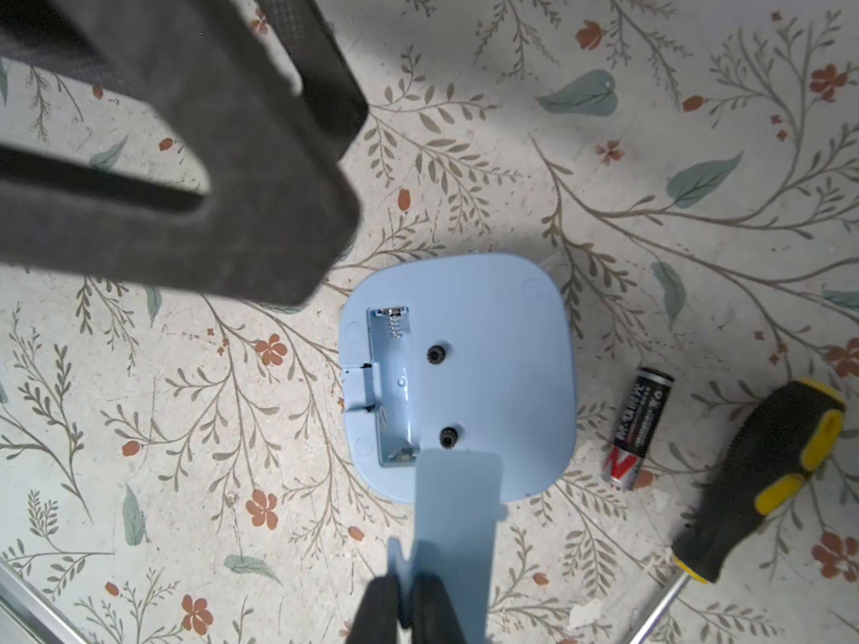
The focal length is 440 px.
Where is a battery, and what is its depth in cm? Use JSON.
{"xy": [631, 442], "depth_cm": 18.0}
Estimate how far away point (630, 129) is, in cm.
19.3
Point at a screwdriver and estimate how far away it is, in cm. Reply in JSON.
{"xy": [788, 433], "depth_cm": 16.2}
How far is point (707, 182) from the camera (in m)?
0.188
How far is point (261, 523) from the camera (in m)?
0.219
